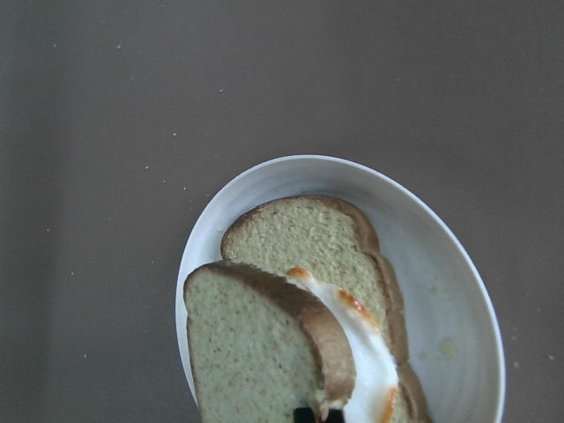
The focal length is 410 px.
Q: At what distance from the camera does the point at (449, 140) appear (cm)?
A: 20.6 cm
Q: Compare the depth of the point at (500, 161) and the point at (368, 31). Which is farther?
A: the point at (368, 31)
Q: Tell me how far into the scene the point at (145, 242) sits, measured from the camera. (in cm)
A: 33.6 cm
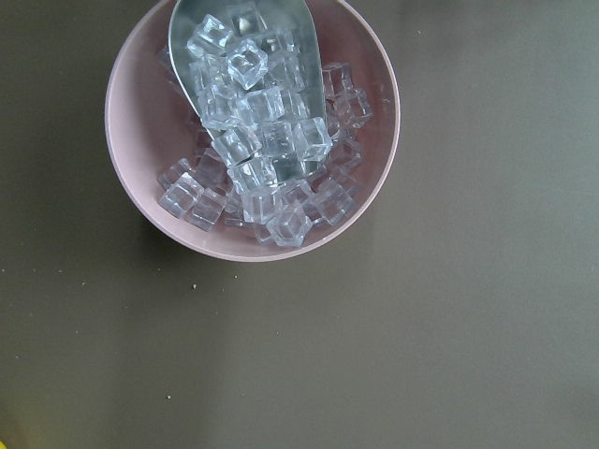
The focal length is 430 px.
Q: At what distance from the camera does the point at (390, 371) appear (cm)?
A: 38.5 cm
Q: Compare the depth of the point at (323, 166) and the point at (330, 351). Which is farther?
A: the point at (330, 351)
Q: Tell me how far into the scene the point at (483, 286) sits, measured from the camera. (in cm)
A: 38.7 cm
